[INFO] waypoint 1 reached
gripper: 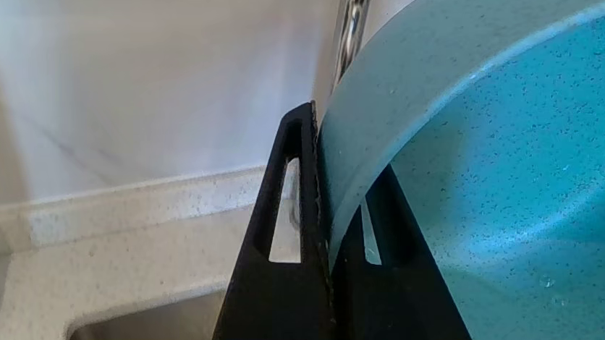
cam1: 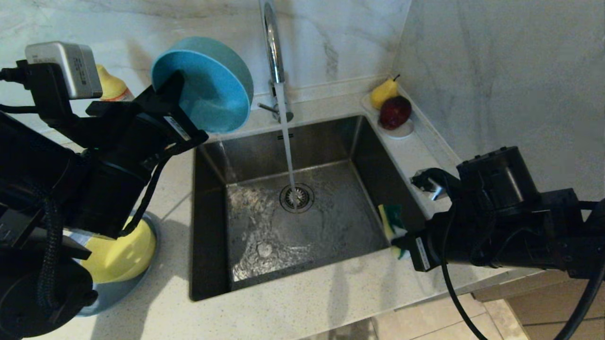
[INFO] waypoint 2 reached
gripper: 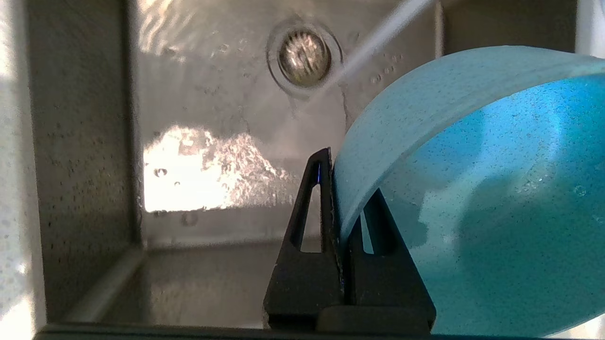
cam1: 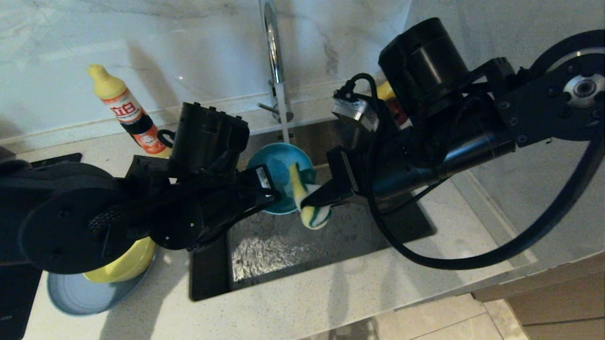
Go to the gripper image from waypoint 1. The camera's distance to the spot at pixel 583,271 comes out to 14.7 centimeters.
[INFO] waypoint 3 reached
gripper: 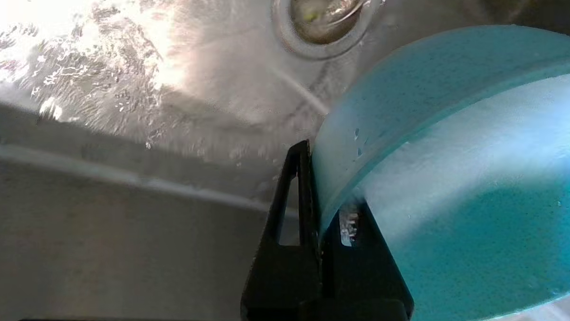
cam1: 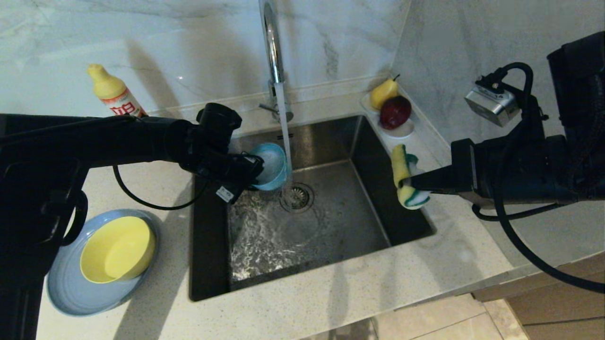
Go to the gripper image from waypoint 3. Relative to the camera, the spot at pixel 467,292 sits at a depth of 14.1 centimeters.
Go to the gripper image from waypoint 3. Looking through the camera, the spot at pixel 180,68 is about 28.2 centimeters away.
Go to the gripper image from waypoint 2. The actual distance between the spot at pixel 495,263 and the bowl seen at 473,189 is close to 3.6 centimeters.
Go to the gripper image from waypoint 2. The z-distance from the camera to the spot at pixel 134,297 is 28.2 centimeters.
